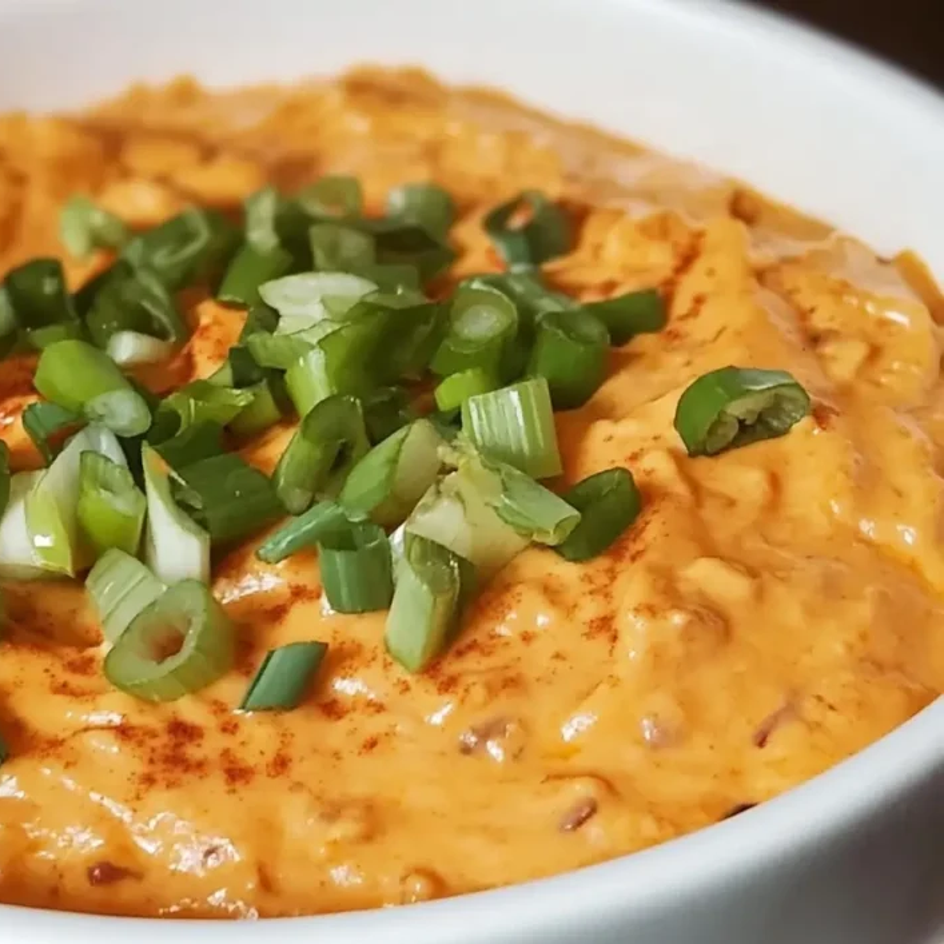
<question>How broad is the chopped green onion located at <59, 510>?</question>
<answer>0.8 centimetres</answer>
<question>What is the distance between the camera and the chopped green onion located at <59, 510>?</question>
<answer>23.8 centimetres</answer>
